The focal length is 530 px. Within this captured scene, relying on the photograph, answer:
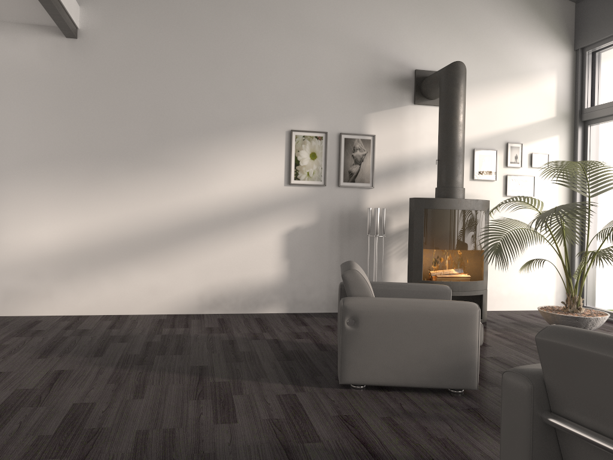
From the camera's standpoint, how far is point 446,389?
323cm

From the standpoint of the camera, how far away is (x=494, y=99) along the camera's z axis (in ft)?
19.9

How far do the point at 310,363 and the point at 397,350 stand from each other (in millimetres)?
808

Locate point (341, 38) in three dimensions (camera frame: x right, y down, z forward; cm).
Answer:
(38, -184, 570)

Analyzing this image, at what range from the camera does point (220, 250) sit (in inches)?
214

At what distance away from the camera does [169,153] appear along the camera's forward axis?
17.5ft

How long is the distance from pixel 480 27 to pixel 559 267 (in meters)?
2.94

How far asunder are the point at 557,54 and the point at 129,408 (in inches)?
234

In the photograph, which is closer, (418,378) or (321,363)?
(418,378)

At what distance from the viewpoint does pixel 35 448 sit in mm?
2287

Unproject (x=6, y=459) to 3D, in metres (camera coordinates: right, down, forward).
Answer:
(-1.23, 1.03, 2.18)

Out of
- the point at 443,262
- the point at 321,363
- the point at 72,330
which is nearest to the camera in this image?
the point at 321,363

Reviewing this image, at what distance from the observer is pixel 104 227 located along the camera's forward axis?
520 centimetres

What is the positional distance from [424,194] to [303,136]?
1503 mm

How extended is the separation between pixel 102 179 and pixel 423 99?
349 cm

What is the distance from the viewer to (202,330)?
465 centimetres

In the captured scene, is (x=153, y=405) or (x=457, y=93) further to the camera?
(x=457, y=93)

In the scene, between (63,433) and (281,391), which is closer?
(63,433)

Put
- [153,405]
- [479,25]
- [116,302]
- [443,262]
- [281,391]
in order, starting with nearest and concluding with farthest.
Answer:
1. [153,405]
2. [281,391]
3. [116,302]
4. [443,262]
5. [479,25]

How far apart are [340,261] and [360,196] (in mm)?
730

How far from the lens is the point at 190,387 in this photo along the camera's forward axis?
3.13m

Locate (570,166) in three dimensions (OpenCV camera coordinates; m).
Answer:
(2.56, -0.41, 5.15)

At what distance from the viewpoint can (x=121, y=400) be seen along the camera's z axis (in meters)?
2.90
